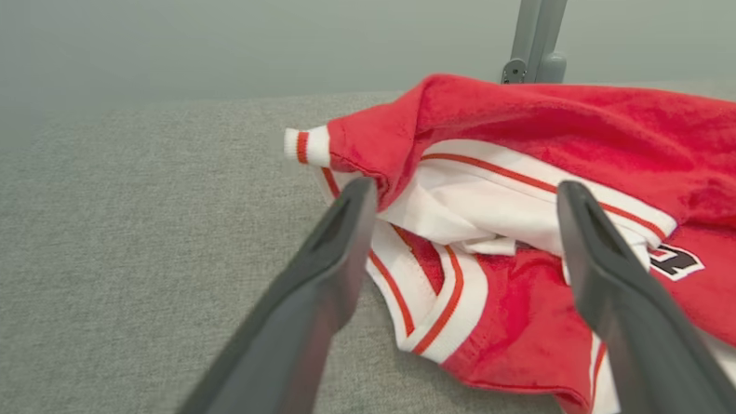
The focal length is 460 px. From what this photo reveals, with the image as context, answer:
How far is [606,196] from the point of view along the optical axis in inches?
7.11

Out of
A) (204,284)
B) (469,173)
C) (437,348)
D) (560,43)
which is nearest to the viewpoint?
(437,348)

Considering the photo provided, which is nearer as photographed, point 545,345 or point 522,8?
point 545,345

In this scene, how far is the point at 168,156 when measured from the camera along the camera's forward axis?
293 millimetres

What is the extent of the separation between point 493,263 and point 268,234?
115 millimetres

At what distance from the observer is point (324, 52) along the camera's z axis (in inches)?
24.10

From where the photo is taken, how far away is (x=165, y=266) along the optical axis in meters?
0.233

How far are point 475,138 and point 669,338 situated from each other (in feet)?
0.498

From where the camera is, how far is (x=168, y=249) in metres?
0.240

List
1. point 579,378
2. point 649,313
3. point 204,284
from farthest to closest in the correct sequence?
point 204,284 > point 579,378 > point 649,313

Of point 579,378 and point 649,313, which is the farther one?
point 579,378

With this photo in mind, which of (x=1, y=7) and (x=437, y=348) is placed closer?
(x=437, y=348)

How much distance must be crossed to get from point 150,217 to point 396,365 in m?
0.151

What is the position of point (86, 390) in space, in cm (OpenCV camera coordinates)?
(-10.6, 6.9, 19.5)

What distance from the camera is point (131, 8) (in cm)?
56.0

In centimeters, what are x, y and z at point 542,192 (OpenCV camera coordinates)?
(7.6, -0.6, 19.0)

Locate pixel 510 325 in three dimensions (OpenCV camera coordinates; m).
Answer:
(0.054, 0.045, 0.170)

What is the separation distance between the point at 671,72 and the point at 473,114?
69.9 cm

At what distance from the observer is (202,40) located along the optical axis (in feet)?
1.942

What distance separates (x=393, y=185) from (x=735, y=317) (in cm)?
14.1

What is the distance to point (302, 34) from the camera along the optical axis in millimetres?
594

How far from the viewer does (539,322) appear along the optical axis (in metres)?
0.166

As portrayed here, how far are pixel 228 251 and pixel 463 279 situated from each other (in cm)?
11.8
